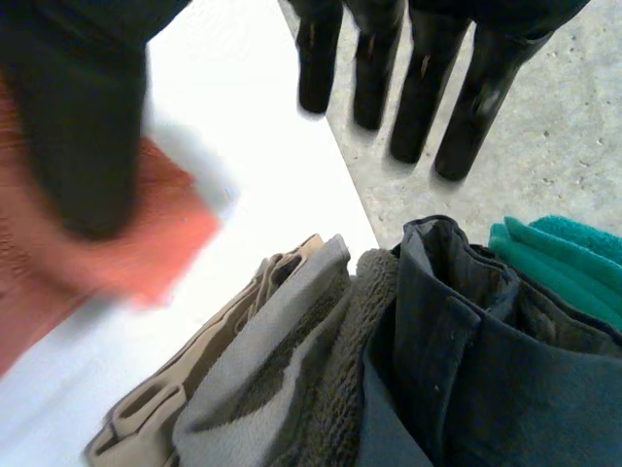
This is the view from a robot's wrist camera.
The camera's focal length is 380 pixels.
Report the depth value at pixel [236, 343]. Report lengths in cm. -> 16.7
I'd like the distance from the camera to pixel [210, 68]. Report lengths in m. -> 0.285
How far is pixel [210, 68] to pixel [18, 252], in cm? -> 20.4
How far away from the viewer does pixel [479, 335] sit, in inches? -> 4.0
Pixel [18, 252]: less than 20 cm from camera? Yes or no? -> Yes
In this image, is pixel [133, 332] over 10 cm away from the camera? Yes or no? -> Yes
